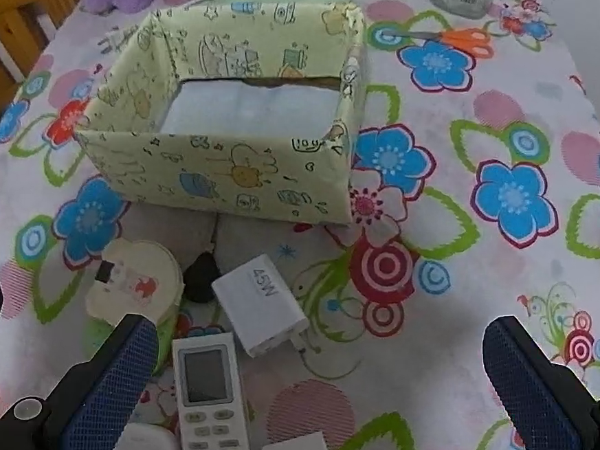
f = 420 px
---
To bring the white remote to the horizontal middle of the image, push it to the right.
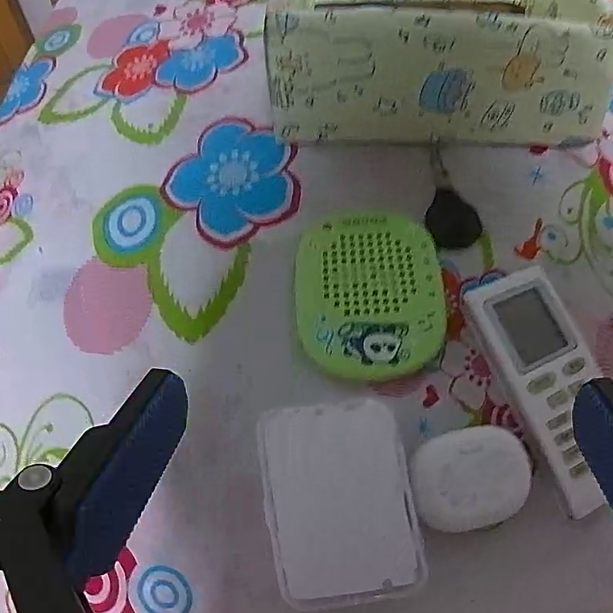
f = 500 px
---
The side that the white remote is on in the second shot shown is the right.
